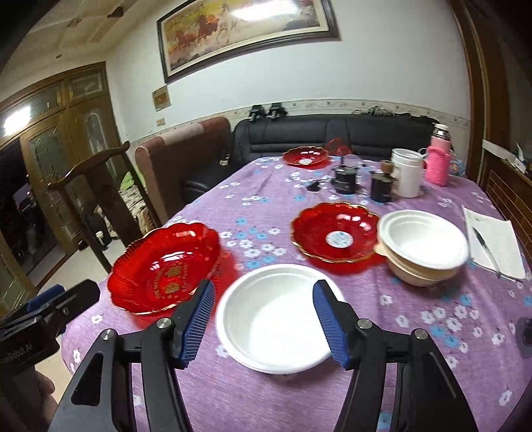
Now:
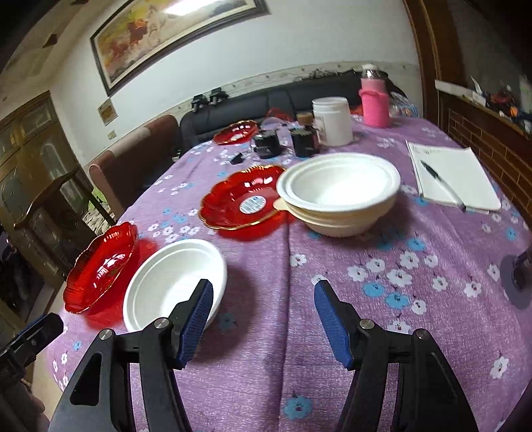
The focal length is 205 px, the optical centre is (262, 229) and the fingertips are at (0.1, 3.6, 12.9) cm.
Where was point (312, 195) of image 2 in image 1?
[401, 244]
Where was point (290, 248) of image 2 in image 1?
[379, 288]
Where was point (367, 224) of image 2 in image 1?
[441, 280]
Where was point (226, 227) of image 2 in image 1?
[323, 257]
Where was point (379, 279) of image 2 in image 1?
[441, 323]
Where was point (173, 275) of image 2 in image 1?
[267, 296]
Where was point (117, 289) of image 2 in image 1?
[182, 293]
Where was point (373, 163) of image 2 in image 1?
[451, 229]
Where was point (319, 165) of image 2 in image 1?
[408, 218]
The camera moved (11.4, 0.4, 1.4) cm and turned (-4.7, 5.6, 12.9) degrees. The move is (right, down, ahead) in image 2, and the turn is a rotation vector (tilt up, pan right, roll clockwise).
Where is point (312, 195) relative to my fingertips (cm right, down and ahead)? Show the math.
In image 1: (401, 244)
Lens distortion: too large to triangulate
Estimated depth ≈ 27.8 cm
Right of the camera ≈ 6.9 cm
Down from the camera ≈ -4.8 cm
From the fingertips = (right, down, depth) - fingertips = (6.9, -4.8, 27.8) - (0.1, 3.6, 12.9) = (6.8, -8.4, 14.9) cm
Is that point where the fingertips would close? no
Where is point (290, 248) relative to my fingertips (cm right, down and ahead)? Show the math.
In image 1: (379, 288)
Lens distortion: too large to triangulate
Estimated depth ≈ 24.6 cm
Right of the camera = (x - centre x) · depth / focal length = (290 - 262) · 24.6 / 205 = 3.4 cm
Down from the camera = (y - centre y) · depth / focal length = (248 - 229) · 24.6 / 205 = 2.3 cm
From the fingertips = (right, down, depth) - fingertips = (3.4, 2.3, 24.6) - (0.1, 3.6, 12.9) = (3.3, -1.3, 11.7) cm
Is that point where the fingertips would close? no
